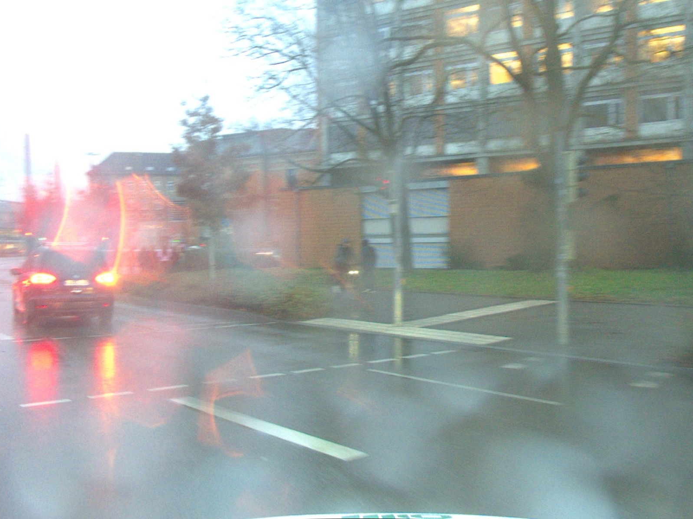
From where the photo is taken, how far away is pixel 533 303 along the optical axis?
17718mm

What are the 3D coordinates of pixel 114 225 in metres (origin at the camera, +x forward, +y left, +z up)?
(31.10, 10.23, 1.42)

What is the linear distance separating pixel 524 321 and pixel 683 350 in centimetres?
491

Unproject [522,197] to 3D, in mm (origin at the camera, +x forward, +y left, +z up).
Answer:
(35754, -9024, 3045)

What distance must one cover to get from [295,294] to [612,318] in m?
7.52

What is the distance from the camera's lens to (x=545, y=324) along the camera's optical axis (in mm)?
14117

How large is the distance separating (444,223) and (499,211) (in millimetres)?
3453

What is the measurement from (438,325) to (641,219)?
827 inches

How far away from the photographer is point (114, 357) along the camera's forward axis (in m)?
15.5

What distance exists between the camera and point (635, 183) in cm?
3248

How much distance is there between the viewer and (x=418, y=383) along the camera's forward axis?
8.74 meters

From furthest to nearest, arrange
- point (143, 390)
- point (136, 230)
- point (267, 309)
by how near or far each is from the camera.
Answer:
point (136, 230) → point (267, 309) → point (143, 390)

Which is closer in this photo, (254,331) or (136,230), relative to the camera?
(254,331)

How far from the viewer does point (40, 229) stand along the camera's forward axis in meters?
35.9

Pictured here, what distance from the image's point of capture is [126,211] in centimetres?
3729

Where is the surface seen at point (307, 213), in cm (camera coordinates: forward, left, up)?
(4416, 245, 277)

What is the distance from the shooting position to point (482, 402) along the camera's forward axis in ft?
24.8

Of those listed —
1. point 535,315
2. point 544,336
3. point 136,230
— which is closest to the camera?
point 544,336

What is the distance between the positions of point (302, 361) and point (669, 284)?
1371 cm

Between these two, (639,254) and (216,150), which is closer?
(216,150)

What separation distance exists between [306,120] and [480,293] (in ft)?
30.8

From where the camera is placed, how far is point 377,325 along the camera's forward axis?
1534 centimetres

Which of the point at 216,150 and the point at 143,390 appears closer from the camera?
the point at 143,390
